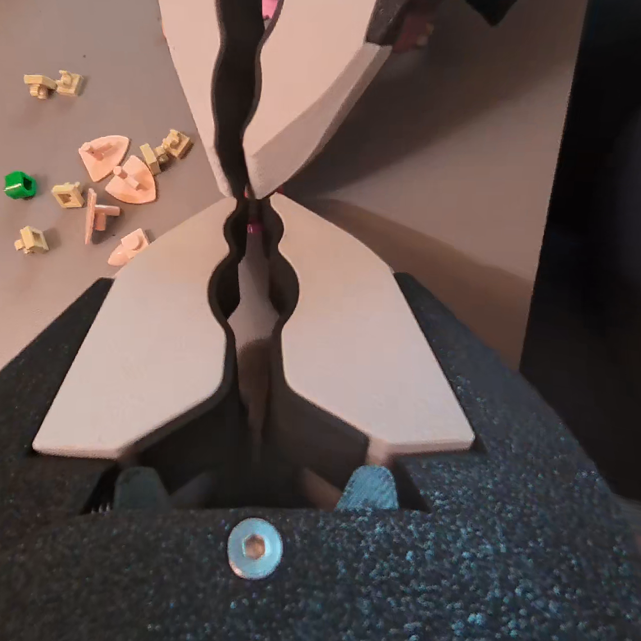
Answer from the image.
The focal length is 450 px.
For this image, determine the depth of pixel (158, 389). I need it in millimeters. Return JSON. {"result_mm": 72}
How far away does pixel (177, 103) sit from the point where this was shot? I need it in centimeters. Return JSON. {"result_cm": 14.7}
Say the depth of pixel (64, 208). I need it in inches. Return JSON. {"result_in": 5.8}
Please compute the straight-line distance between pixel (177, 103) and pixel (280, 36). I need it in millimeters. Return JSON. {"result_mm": 72}
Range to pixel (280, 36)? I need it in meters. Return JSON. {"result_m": 0.092}
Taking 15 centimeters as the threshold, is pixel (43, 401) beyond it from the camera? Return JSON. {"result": false}
